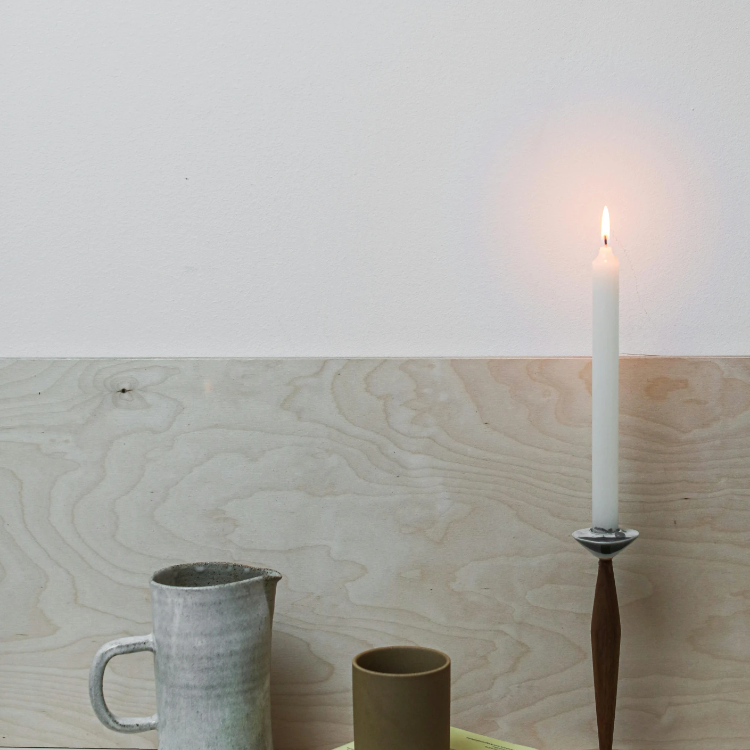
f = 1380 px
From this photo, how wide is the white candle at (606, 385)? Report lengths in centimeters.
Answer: 2.0 cm
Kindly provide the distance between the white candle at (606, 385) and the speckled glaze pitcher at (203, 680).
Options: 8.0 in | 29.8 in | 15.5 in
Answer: 15.5 in
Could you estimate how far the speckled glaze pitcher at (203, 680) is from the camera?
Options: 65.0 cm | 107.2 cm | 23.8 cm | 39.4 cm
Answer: 107.2 cm
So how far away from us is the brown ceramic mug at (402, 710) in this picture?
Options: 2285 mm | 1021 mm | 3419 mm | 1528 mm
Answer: 1021 mm
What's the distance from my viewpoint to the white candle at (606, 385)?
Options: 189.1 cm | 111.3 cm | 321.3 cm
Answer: 111.3 cm
